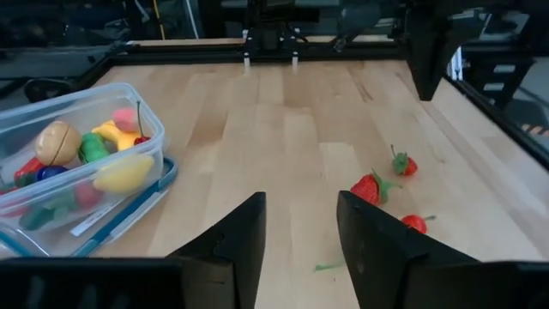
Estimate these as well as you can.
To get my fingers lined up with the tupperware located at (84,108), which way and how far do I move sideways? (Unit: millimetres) 259 to the left
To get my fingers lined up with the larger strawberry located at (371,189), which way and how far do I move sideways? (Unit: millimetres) 89 to the right
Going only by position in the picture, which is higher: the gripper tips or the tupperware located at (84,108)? the tupperware located at (84,108)
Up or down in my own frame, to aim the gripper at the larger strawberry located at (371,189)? down
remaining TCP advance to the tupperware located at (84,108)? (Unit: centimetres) 25.7
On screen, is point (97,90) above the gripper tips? yes
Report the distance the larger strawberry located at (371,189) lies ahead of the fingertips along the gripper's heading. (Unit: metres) 0.170
